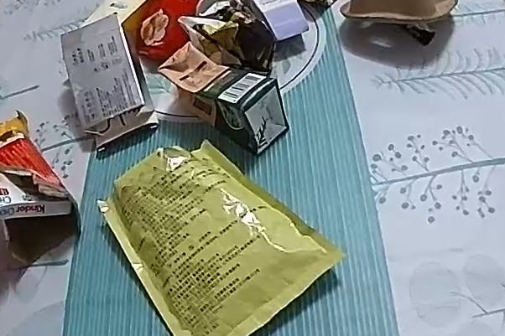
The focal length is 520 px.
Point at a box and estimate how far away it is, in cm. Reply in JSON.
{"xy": [242, 103], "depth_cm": 34.8}
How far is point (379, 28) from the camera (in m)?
0.46
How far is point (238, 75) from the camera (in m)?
0.37
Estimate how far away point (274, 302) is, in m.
0.31
